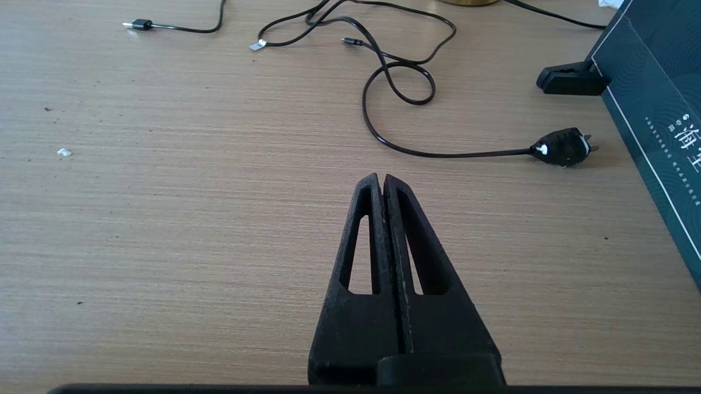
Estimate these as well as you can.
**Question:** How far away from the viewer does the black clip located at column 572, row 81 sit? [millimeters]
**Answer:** 394 millimeters

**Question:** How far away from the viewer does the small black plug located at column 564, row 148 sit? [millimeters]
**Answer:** 335 millimeters

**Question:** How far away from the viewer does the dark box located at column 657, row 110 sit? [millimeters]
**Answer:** 329 millimeters

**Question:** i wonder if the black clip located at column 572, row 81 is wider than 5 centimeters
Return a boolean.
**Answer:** false

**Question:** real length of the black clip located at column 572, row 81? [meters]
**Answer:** 0.076 meters

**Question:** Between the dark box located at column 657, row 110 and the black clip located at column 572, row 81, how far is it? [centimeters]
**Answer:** 9.0 centimeters

